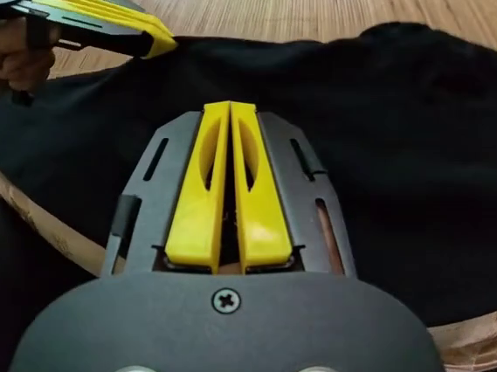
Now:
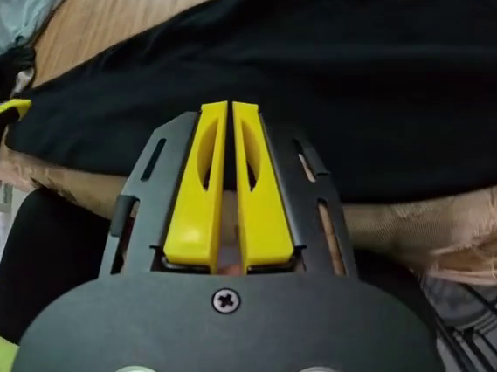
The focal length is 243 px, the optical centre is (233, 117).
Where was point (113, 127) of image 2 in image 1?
[99, 176]
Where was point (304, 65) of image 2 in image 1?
[358, 167]
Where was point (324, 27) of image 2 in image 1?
[384, 123]
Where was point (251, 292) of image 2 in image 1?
on the gripper
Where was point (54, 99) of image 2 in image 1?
[34, 107]
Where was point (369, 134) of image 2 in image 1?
[413, 260]
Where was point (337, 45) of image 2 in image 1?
[397, 150]
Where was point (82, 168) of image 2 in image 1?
[54, 210]
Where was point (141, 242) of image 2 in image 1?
on the gripper
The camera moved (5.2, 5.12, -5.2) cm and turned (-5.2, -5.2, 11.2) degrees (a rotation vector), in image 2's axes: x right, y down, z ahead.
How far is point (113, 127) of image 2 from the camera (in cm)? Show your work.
Match in image 1: (99, 176)
Lens distortion: too large to triangulate
Depth by eye ≈ 29.9 cm
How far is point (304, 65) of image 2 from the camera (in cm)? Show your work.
Match in image 1: (358, 167)
Lens distortion: too large to triangulate
Depth by eye ≈ 21.9 cm
